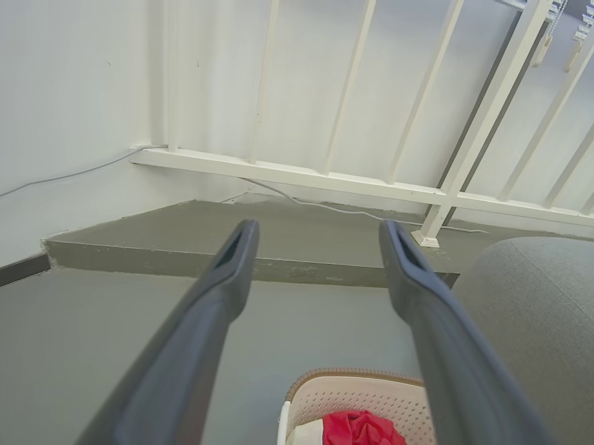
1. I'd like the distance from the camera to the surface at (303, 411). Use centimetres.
46.0
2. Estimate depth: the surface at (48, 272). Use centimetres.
68.6
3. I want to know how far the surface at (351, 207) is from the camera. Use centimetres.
110.2
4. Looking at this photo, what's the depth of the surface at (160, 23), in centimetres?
60.2
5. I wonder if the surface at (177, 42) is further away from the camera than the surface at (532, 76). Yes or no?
no
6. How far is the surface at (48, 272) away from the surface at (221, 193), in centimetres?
48.2
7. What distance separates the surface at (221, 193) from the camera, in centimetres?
98.5
